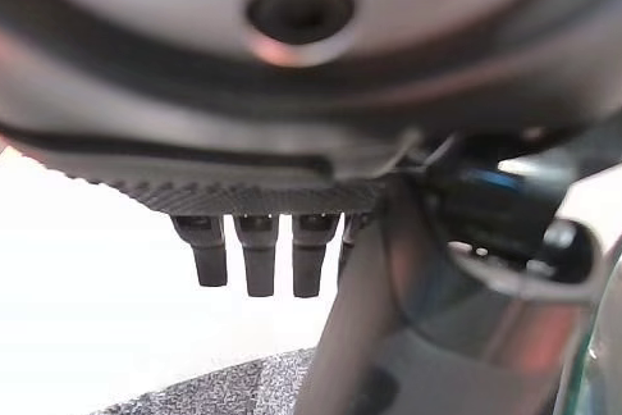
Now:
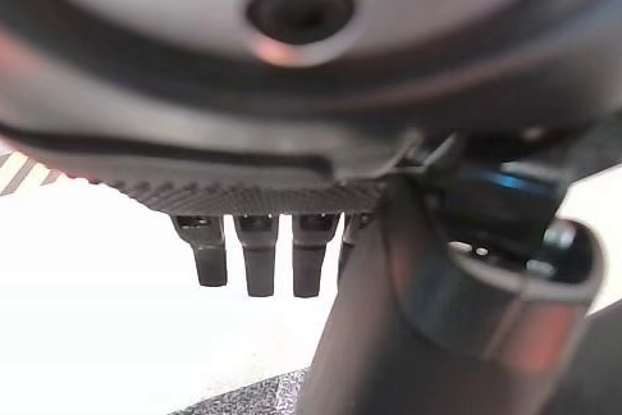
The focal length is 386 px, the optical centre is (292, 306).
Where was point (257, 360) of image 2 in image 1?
[206, 352]
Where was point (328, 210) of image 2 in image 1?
on the gripper
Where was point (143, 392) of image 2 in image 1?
[83, 384]
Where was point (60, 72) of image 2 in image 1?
on the gripper
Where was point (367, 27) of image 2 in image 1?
on the gripper
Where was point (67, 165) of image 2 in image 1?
on the gripper
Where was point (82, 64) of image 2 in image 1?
on the gripper
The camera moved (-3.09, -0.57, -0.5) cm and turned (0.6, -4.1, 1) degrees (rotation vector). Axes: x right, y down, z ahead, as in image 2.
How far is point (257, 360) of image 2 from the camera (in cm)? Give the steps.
In image 1: (206, 352)
Lens distortion: small
Without the rotation = (206, 352) rotated by (-0.6, 4.1, -1) degrees = (235, 357)
Disparity in x = 235 - 257 = -22 px
Pixels from centre = 235 - 292 = -57 px
Depth = (focal length · move right - pixels from centre · move ahead) / disparity = (386 · (-3.09) - (-57) · (-0.5)) / (-22) = (-1192.74 - 28.5) / (-22) = -1221.24 / (-22) = 55.5 cm
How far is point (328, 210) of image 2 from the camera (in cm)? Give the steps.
In image 1: it moves with the camera, so can't triangulate
Depth by eye ≈ 8.6 cm
